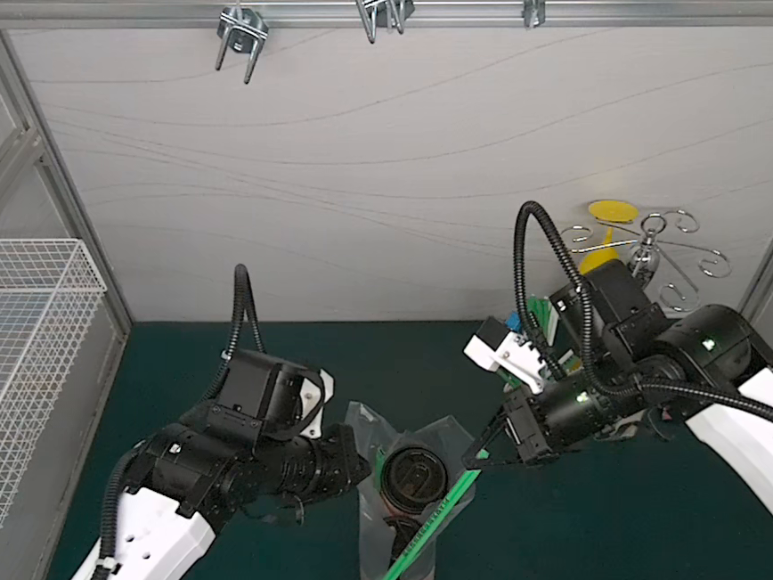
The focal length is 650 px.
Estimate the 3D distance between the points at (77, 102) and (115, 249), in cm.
26.5
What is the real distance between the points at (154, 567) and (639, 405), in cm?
37.0
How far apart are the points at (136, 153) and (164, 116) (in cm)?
8.6
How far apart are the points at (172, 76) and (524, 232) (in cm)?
62.1
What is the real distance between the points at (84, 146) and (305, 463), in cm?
69.7
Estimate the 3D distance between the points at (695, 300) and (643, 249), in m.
0.104
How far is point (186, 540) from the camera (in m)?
0.462
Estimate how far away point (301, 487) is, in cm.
60.8
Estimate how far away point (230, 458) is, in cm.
49.4
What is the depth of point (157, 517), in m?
0.465
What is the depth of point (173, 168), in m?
1.016
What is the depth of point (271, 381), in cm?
54.5
